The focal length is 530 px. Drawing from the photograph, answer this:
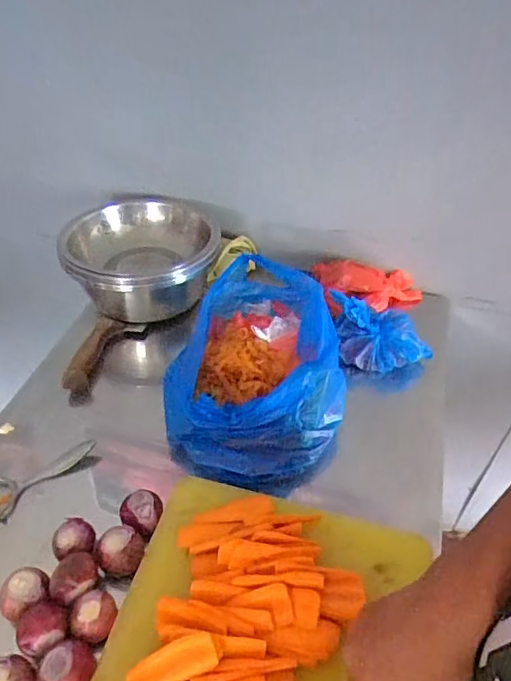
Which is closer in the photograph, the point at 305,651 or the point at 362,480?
the point at 305,651

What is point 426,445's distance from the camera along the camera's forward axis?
1152 millimetres

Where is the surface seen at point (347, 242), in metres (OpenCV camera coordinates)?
(0.163, -0.173, 0.932)

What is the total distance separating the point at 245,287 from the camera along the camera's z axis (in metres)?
0.790

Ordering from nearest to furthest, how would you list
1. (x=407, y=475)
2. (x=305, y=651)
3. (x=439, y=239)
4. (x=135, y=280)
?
(x=305, y=651), (x=135, y=280), (x=439, y=239), (x=407, y=475)

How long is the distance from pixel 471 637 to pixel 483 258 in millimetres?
671

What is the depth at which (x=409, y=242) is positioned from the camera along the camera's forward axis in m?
0.902

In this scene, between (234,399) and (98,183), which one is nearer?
(234,399)

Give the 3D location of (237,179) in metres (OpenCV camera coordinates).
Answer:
(-0.028, -0.251, 0.824)

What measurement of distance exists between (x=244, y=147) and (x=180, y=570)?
1.755 ft

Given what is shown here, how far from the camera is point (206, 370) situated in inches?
26.74

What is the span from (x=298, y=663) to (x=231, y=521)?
0.153 meters

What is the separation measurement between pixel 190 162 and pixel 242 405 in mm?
401

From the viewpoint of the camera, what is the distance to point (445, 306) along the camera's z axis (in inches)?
36.78

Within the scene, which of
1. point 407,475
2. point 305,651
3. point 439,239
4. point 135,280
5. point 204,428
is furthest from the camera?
point 407,475

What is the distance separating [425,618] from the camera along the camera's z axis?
0.383 meters

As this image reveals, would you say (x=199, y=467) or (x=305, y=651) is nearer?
(x=305, y=651)

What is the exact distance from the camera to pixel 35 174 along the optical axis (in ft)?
3.204

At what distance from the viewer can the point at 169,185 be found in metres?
0.903

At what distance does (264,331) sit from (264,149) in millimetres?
245

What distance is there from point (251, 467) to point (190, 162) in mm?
469

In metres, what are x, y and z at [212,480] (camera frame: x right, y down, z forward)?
(-0.053, 0.173, 0.652)

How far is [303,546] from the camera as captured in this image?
54.7cm
